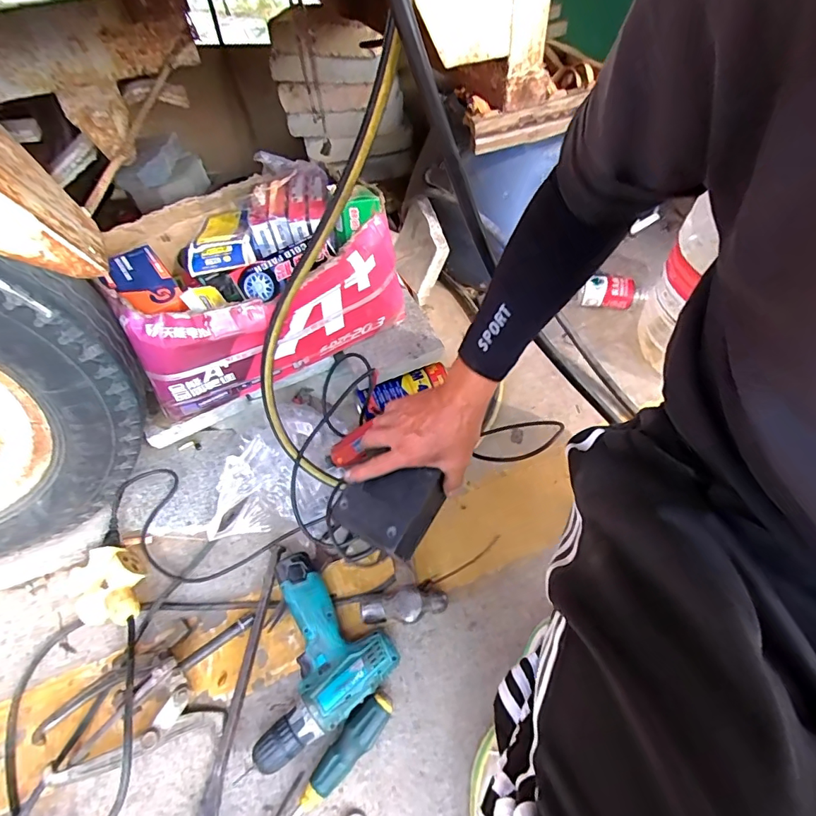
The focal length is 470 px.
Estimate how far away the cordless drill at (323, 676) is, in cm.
57.5
